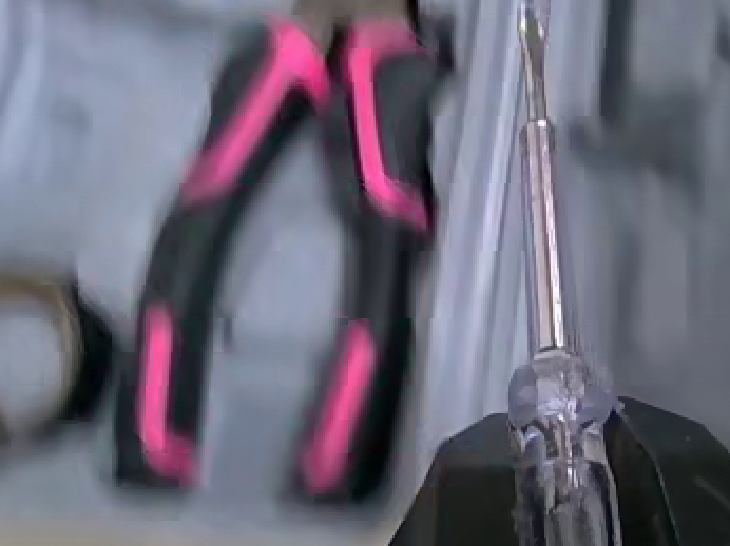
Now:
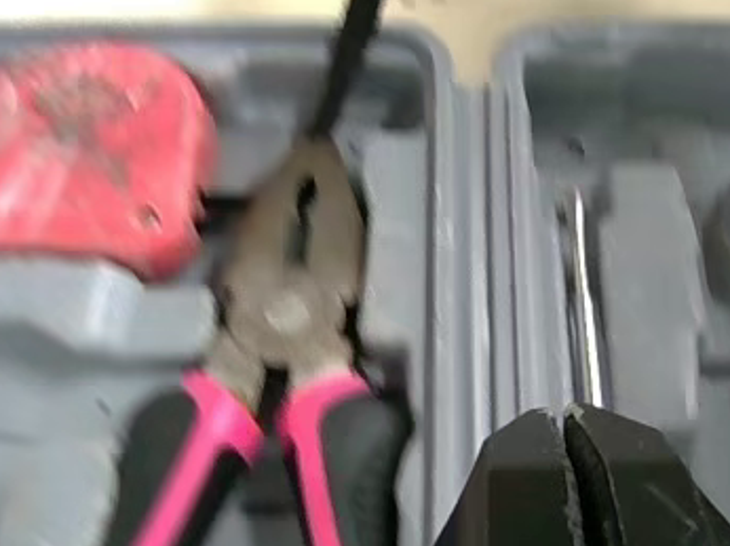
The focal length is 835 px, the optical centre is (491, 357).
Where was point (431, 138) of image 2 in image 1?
out of view
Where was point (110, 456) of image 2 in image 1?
[210, 88]
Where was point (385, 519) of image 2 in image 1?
[421, 145]
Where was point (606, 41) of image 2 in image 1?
out of view
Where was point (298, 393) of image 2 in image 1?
[360, 43]
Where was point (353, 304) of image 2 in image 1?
out of view
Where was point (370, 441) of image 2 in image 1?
[415, 85]
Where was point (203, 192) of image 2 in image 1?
out of view
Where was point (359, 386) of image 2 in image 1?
[412, 41]
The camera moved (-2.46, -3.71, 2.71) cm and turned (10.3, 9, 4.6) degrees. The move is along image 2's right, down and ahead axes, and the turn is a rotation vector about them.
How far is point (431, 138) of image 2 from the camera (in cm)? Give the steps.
Same point in image 1: out of view, so can't triangulate
Estimated depth ≈ 17.8 cm
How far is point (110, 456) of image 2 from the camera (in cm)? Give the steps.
Same point in image 1: (210, 88)
Lens distortion: small
With the camera's turn undone = (210, 88) rotated by (-10.3, -9, -4.6) degrees = (53, 263)
Shift in y = 263 - 456 = -193 px
Pixels from centre = 263 - 357 = -94 px
Depth = (focal length × move down - pixels from centre × move ahead) / shift = (835 × (-3.71) - (-94) × 2.71) / (-193) = (-3097.85 - (-254.74)) / (-193) = -2843.11 / (-193) = 14.7 cm
